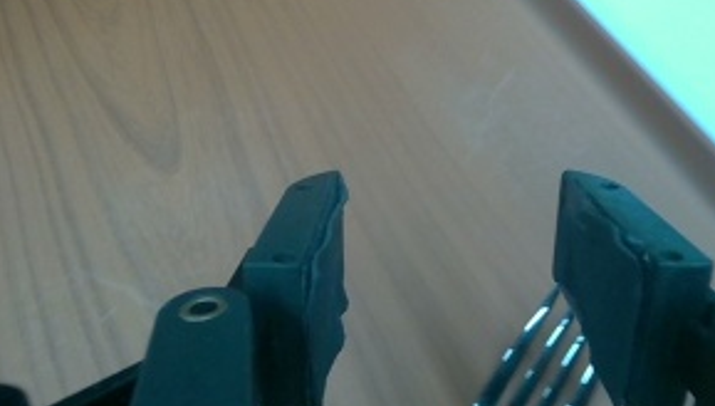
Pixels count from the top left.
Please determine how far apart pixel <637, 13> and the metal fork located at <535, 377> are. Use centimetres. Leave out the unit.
13.8
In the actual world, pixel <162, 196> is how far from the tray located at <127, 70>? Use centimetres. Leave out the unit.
5.8
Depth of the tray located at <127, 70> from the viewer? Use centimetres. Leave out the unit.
20.8
